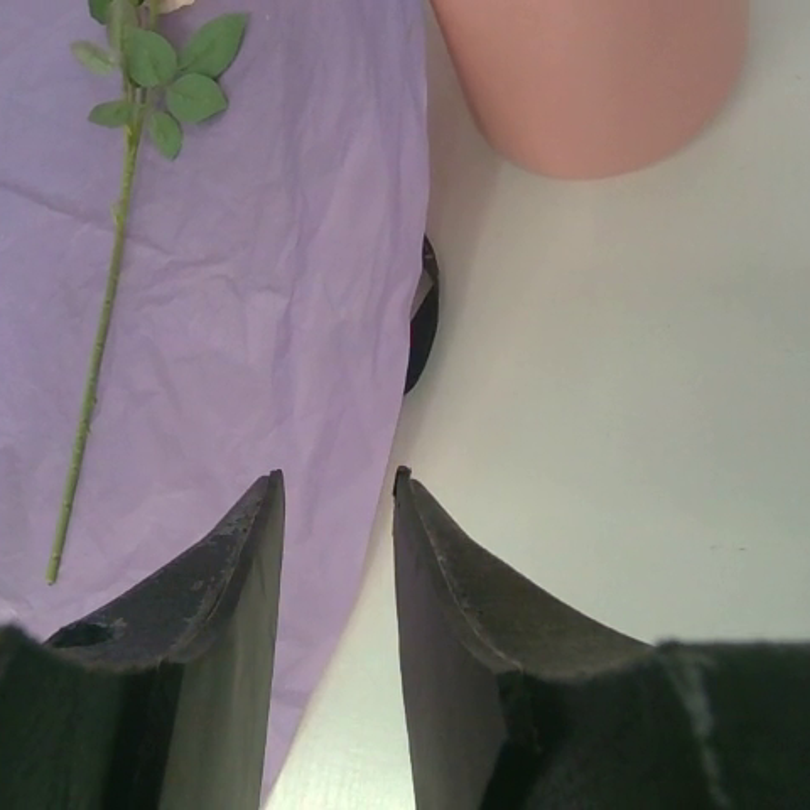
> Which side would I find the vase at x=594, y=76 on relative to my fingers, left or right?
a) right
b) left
a) right
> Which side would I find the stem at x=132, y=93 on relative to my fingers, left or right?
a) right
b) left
b) left
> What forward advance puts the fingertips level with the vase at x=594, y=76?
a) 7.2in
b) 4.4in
a) 7.2in
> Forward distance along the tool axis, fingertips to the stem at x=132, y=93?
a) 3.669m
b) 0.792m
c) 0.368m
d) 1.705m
c) 0.368m
